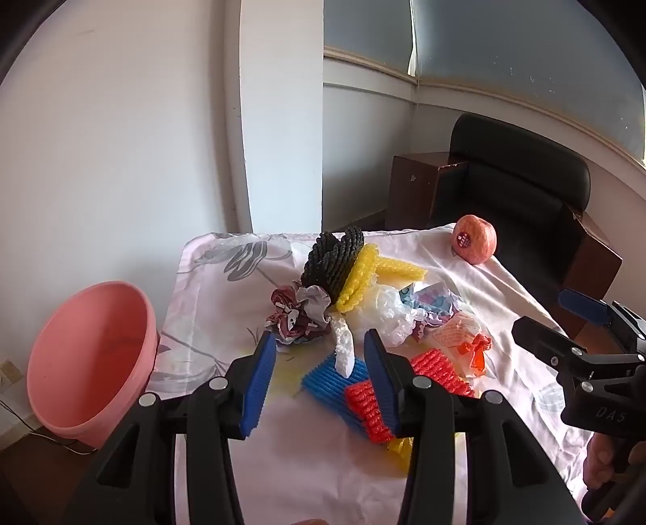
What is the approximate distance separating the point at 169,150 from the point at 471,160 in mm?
1246

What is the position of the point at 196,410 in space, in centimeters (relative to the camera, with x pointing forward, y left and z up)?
(6.1, 3.8, -4.2)

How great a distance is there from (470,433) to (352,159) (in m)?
1.288

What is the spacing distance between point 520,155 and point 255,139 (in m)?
1.160

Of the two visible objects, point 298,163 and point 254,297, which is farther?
point 298,163

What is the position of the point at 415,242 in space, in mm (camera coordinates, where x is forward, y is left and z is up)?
(386, -154, 52)

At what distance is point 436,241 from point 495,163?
3.076ft

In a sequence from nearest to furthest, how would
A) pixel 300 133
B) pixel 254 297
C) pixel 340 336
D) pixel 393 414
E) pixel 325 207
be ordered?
pixel 393 414 → pixel 340 336 → pixel 254 297 → pixel 300 133 → pixel 325 207

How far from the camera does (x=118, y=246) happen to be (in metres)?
0.504

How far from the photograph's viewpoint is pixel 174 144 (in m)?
0.497

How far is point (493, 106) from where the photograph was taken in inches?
34.38

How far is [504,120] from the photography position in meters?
0.866

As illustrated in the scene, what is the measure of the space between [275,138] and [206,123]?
7.88 inches

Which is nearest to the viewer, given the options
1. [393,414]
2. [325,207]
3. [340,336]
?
[393,414]

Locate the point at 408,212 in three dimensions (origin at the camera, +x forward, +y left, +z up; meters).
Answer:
(0.854, -0.318, 0.228)

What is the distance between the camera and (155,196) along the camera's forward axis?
1.741 ft

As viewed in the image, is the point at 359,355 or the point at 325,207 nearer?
the point at 359,355

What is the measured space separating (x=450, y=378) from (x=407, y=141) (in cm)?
164.2

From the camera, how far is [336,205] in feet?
4.122

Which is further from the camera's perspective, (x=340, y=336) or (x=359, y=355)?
(x=359, y=355)

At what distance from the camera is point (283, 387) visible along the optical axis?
204 millimetres

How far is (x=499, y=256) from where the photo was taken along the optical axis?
67.5 centimetres

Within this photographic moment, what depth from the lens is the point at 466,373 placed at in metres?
0.179
